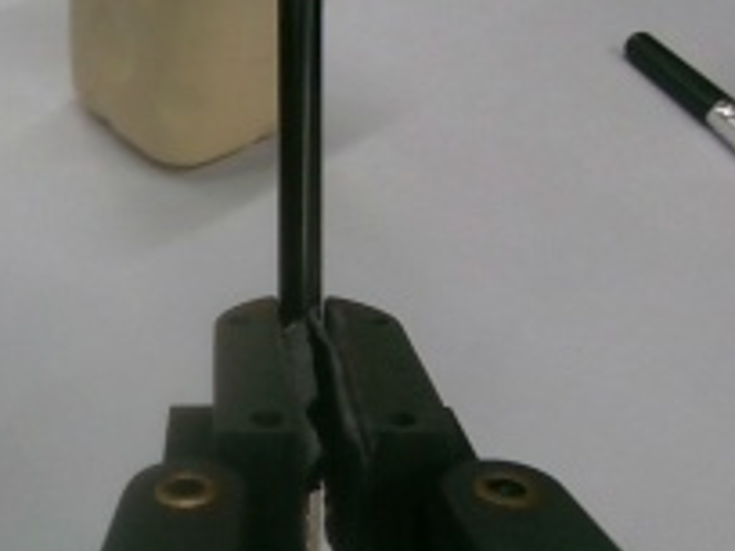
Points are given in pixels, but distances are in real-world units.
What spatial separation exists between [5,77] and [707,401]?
31.3cm

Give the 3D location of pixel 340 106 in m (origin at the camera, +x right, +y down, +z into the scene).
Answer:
(-0.015, -0.082, 0.385)

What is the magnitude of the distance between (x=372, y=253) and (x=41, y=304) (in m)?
0.128

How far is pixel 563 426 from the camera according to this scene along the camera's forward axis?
0.887 feet

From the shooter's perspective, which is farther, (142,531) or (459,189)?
(459,189)

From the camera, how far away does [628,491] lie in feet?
0.845

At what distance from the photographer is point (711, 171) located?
42.4cm

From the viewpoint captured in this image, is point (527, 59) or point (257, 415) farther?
point (527, 59)

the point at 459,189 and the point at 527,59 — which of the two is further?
the point at 527,59

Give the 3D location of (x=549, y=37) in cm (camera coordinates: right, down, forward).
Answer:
(10.5, -14.1, 49.9)

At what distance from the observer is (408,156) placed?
0.366 meters

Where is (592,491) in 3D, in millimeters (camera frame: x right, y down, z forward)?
(68, 67, 253)

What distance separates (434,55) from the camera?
0.446m

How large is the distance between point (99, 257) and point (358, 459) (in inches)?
8.47

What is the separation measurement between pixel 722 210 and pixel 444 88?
0.143m

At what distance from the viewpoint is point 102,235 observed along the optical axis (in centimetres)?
27.7

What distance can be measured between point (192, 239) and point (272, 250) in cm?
3.0

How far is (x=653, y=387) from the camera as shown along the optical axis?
0.296 metres

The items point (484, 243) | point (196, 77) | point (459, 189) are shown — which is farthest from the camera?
point (459, 189)

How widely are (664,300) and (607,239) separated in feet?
0.121

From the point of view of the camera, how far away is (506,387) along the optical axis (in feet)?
0.906

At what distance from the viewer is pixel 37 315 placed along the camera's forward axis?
0.242m

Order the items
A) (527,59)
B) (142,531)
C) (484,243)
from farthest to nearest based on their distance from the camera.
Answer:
(527,59) → (484,243) → (142,531)
